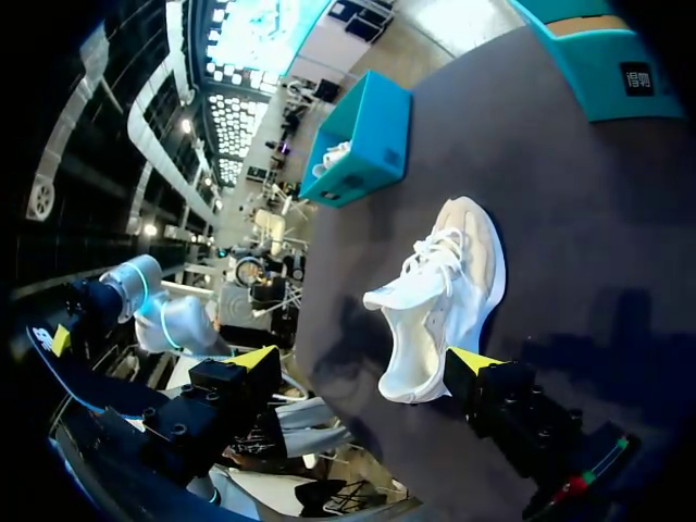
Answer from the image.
| further back: point (280, 127) or point (476, 124) | point (280, 127) |
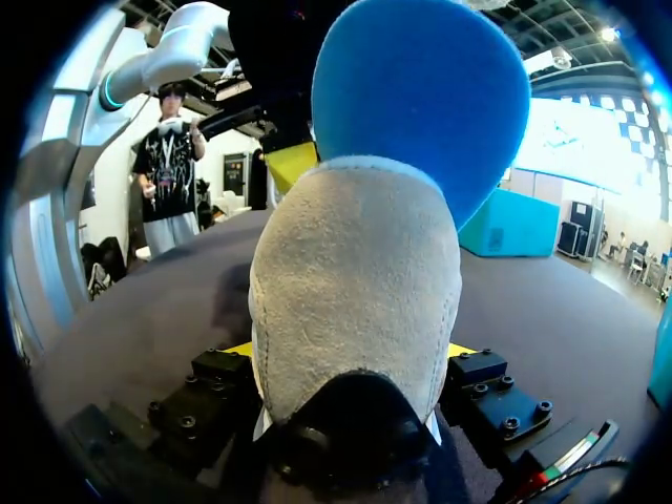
| further back: point (322, 233) or point (480, 210) | point (480, 210) |
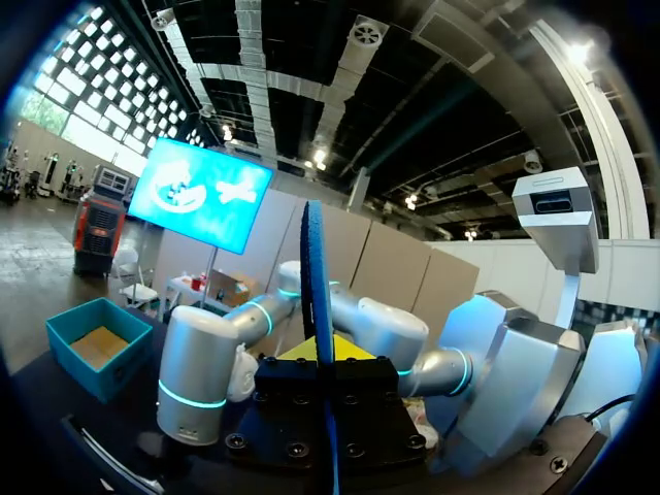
| further back: point (250, 190) or point (471, 198) | point (471, 198) |
